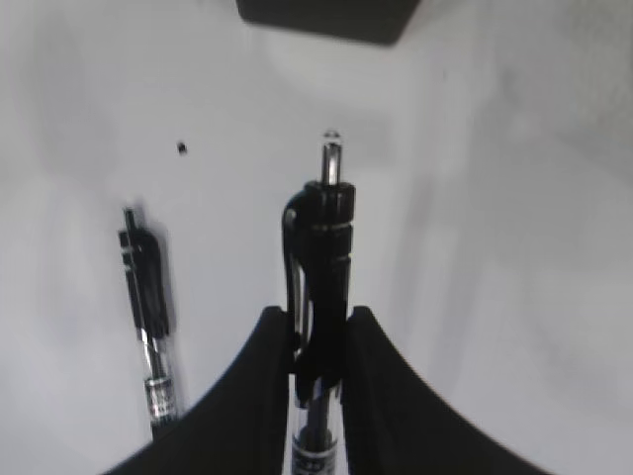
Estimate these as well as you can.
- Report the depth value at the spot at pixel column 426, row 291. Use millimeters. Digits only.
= 231
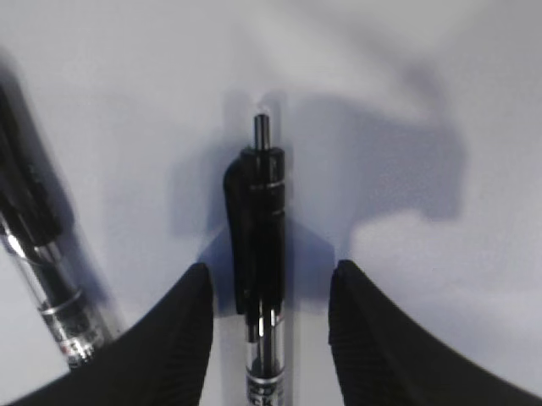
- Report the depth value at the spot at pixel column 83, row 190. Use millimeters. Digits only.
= 113
